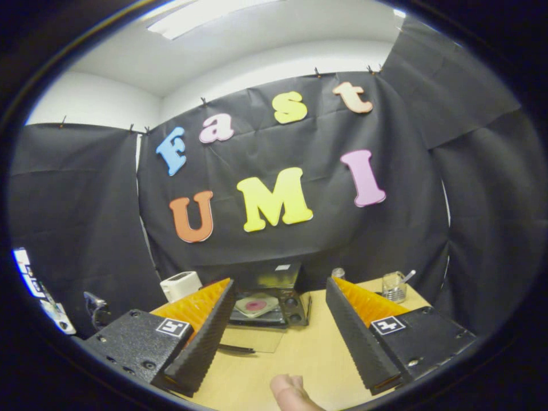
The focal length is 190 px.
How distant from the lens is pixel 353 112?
819 mm

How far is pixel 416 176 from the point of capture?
2.349 feet

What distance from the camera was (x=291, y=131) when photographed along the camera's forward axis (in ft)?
2.903

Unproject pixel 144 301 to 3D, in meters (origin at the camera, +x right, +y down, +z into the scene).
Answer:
(-0.785, 0.645, 0.760)

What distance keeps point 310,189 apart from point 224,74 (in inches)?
64.34

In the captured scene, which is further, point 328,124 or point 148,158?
point 148,158

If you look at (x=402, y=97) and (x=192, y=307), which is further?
(x=402, y=97)

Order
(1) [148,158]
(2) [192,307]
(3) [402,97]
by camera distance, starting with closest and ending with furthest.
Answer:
(2) [192,307] → (3) [402,97] → (1) [148,158]

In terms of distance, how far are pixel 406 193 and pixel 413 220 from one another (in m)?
0.154

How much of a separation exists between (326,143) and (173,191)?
2.945 feet

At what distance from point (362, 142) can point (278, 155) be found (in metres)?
0.434

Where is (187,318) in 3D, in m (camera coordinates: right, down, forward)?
(-0.049, 0.072, 0.077)

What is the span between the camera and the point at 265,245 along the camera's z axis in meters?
0.887

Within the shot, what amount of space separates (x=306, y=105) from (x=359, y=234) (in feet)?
2.695

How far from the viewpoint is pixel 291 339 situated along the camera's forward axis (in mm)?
412

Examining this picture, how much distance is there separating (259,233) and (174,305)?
0.813 metres

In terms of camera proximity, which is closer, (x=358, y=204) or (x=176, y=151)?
(x=358, y=204)

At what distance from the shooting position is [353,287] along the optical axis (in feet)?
0.379

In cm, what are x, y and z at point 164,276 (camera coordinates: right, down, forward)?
(-74.3, 53.9, 100.4)

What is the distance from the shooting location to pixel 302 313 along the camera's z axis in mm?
457

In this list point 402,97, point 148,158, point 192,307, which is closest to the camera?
point 192,307

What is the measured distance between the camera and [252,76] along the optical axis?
4.072 ft

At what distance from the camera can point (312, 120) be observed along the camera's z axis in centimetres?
86.8
